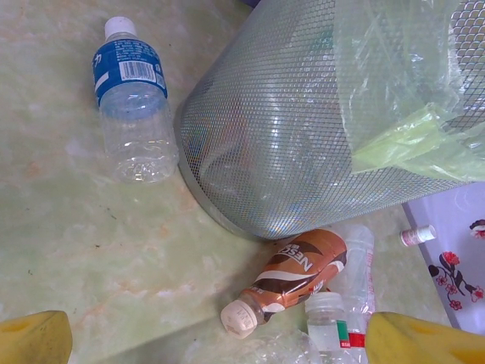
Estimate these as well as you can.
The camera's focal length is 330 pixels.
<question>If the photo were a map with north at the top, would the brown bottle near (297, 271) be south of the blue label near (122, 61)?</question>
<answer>yes</answer>
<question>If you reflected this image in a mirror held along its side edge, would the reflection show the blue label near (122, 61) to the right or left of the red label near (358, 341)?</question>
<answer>right</answer>
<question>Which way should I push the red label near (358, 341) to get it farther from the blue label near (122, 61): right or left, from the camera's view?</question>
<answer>right</answer>
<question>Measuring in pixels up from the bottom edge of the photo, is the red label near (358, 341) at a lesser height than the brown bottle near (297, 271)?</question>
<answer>yes</answer>
